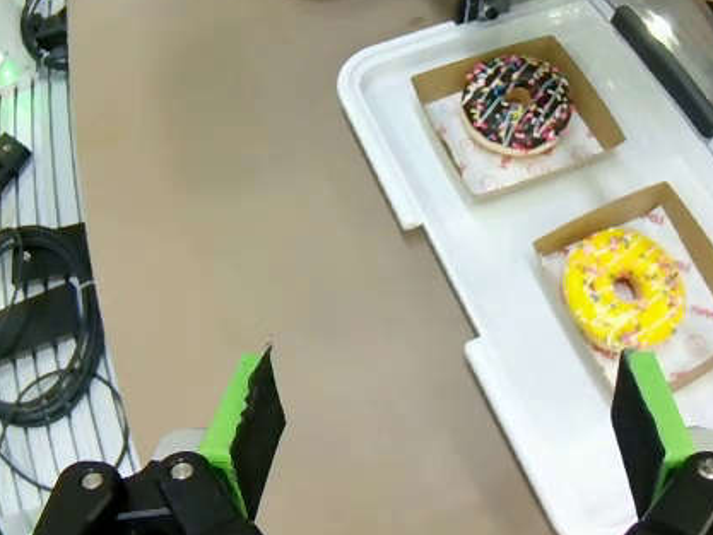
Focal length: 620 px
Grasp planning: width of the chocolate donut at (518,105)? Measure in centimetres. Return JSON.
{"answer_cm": 9.1}
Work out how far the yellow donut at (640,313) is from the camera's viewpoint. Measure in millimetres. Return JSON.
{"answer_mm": 414}
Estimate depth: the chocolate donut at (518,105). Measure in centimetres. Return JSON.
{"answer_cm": 50.6}
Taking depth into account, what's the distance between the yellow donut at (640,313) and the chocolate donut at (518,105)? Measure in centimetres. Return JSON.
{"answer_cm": 19.7}
